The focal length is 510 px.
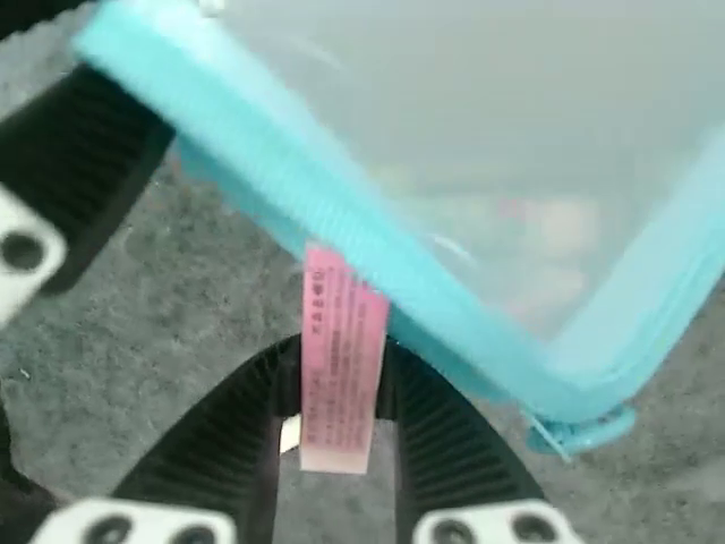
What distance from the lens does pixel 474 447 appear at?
0.094m

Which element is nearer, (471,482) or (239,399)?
(471,482)

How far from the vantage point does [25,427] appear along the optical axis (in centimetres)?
22.4

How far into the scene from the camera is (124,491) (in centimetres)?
7.9

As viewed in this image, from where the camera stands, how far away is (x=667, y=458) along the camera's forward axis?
0.225 m

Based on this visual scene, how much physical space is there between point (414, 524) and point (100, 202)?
6.8cm

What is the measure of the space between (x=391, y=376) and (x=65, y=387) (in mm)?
165

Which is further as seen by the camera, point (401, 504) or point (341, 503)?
point (341, 503)

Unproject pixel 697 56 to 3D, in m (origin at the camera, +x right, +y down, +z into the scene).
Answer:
(0.116, -0.072, 0.175)

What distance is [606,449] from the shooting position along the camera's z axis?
0.733 ft

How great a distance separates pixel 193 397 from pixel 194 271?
5.6 centimetres

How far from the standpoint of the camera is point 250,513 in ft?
0.263

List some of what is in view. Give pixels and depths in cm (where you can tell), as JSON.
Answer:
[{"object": "small pink rectangular fabric label", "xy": [335, 398], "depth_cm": 12.6}, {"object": "translucent plastic pouch", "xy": [488, 136]}]

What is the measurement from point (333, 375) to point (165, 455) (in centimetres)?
4.4

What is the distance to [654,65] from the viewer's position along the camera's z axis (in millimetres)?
176

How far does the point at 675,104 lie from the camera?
0.590 ft

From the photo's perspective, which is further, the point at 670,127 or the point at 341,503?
the point at 341,503

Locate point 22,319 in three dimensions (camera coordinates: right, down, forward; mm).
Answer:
(-135, 21, 208)
